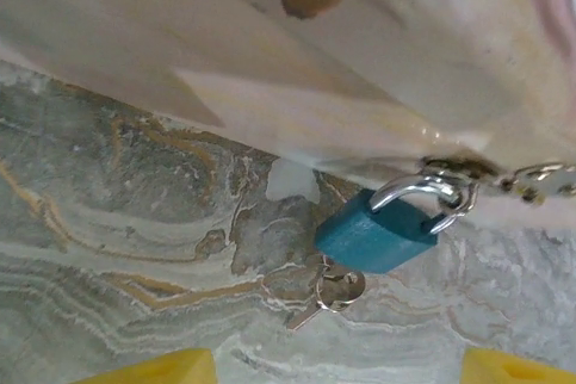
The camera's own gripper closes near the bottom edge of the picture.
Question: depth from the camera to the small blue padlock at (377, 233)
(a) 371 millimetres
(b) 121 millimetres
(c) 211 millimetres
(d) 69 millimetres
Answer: b

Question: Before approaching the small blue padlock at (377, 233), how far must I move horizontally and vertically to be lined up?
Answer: right: 10 millimetres / up: 12 millimetres

